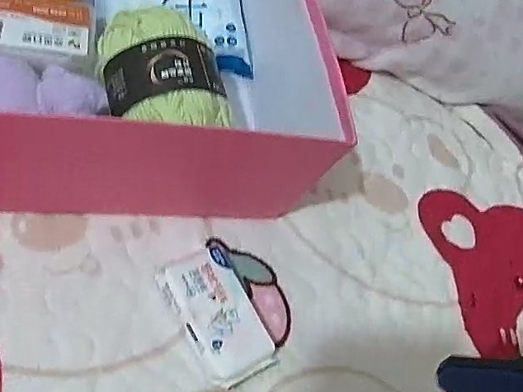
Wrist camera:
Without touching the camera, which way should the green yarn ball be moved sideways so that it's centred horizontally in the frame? Right.
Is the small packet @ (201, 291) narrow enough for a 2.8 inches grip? Yep.
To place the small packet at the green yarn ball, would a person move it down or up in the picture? Up.
